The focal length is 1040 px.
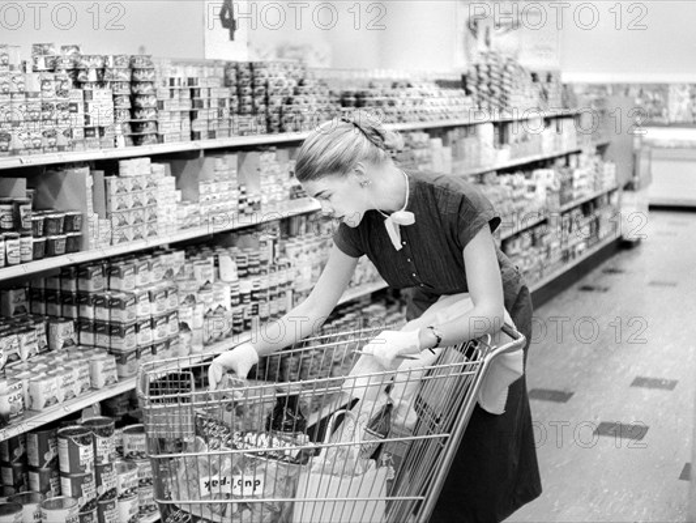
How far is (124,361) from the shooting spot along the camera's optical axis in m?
4.08

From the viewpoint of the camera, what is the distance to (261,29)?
10701mm

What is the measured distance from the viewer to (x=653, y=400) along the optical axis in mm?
6143

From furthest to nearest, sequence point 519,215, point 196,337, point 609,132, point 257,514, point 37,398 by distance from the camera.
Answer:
1. point 609,132
2. point 519,215
3. point 196,337
4. point 37,398
5. point 257,514

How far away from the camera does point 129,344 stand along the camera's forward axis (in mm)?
4092

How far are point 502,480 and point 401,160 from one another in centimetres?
340

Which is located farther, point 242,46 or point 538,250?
point 538,250

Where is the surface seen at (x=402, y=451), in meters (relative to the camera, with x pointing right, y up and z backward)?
(0.14, -0.48, -2.65)

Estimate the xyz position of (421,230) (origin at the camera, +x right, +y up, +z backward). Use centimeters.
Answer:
(20, 8, -284)

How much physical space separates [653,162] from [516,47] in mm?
4601

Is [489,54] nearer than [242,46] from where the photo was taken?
No

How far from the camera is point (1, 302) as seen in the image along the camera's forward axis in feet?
13.6

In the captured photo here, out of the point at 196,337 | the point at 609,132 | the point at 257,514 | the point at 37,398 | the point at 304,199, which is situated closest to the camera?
the point at 257,514

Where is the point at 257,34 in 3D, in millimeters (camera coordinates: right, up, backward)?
(-933, 2347, -10763)

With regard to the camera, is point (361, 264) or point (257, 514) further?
point (361, 264)

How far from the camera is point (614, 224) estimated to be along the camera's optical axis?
1135 centimetres

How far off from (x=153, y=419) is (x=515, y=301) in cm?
126

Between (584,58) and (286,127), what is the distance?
32.4 feet

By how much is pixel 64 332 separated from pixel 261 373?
1058 millimetres

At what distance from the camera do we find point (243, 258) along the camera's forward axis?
16.0 feet

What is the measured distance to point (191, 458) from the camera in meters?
2.41

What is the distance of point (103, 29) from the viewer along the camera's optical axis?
679 cm

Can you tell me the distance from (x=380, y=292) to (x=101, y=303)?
282 centimetres
